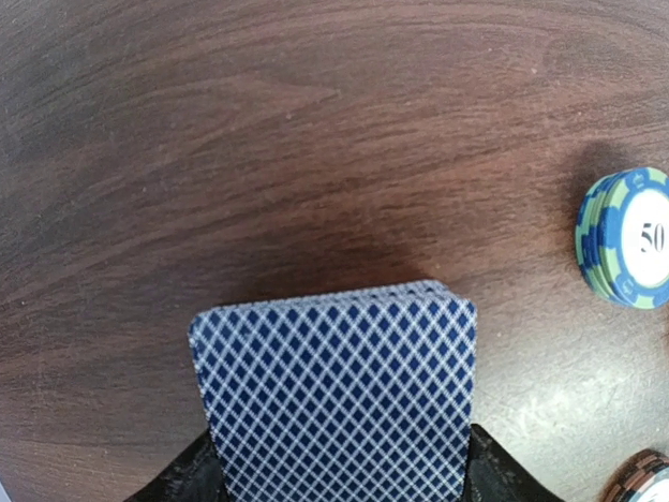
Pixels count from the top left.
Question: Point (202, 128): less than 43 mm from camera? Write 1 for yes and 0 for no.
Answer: 0

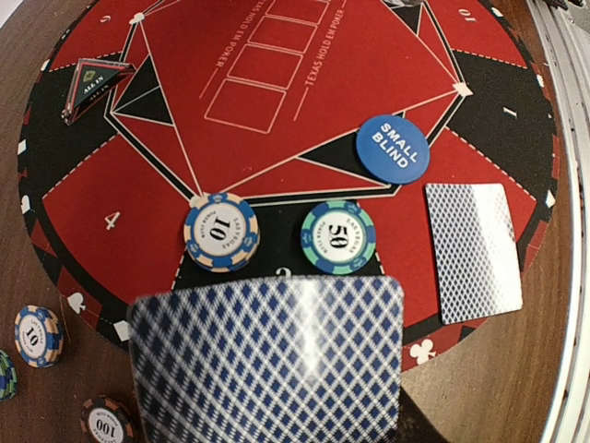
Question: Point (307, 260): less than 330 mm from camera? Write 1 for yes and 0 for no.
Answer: 1

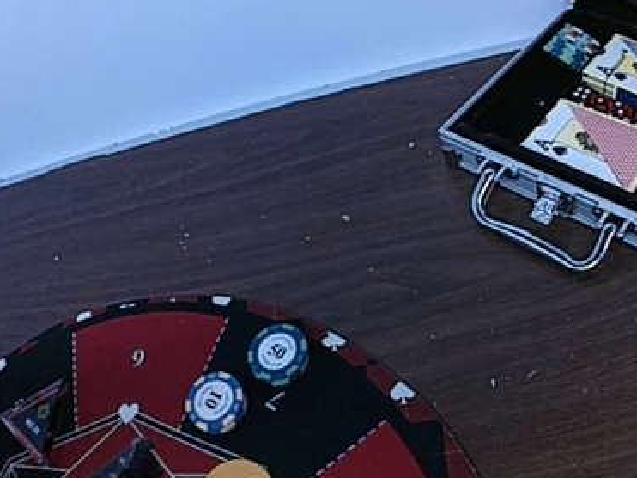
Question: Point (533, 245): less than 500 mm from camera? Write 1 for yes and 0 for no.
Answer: 1

